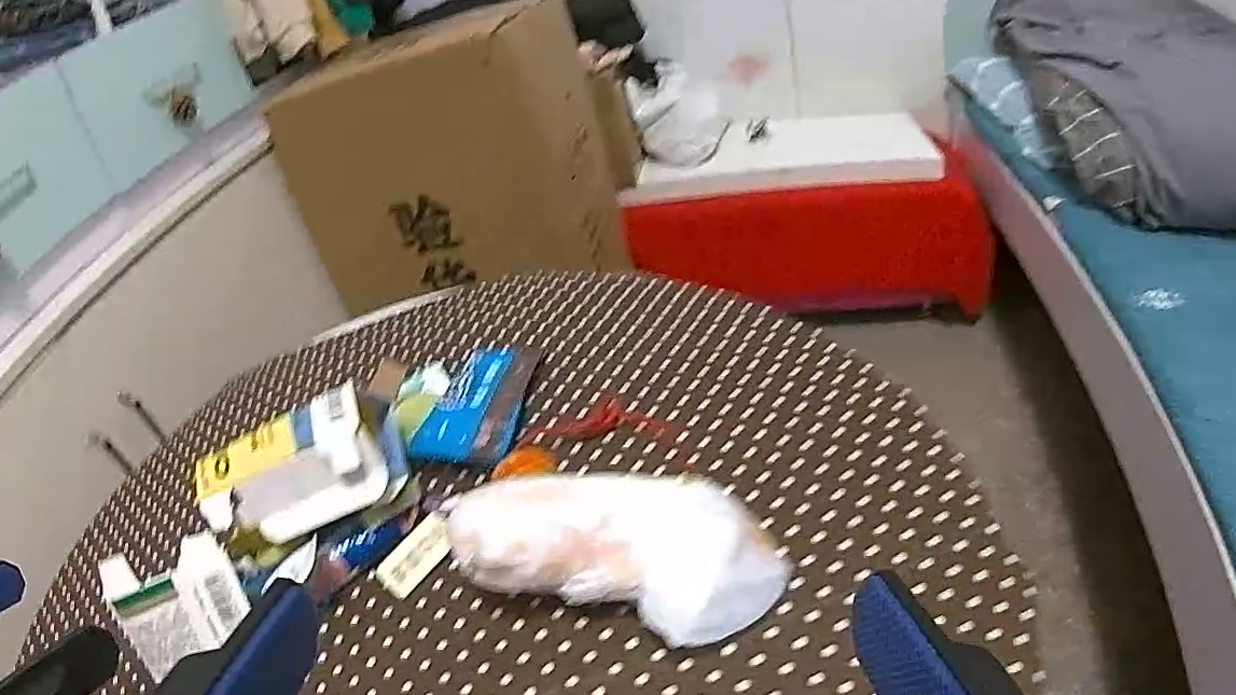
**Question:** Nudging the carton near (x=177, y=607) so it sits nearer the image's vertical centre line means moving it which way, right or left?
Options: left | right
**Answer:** right

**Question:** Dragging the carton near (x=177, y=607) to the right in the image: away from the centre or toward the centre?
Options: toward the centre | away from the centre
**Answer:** toward the centre

